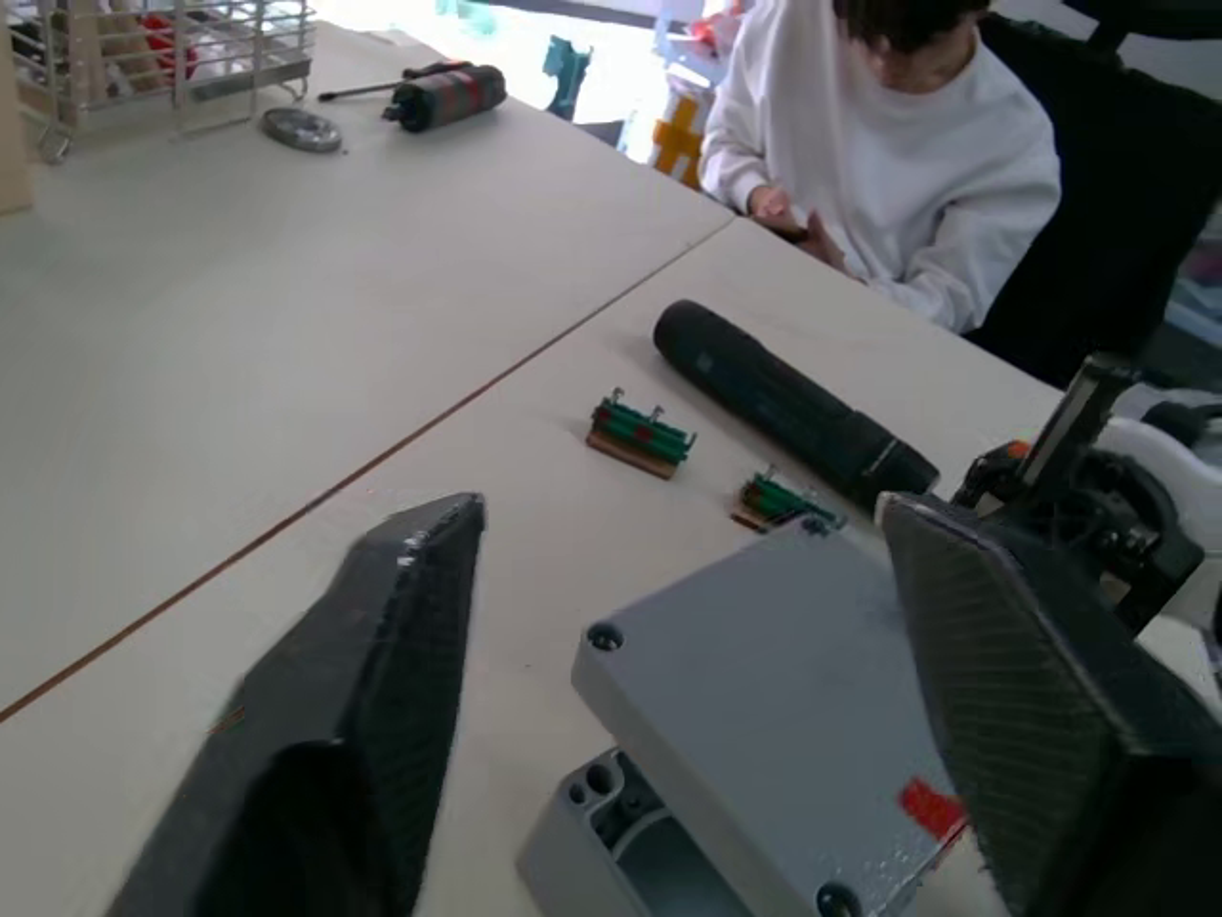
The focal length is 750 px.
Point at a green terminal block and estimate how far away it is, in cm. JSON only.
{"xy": [634, 438], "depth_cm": 34.1}
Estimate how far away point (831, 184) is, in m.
0.933
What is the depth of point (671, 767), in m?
0.142
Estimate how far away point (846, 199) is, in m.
0.926
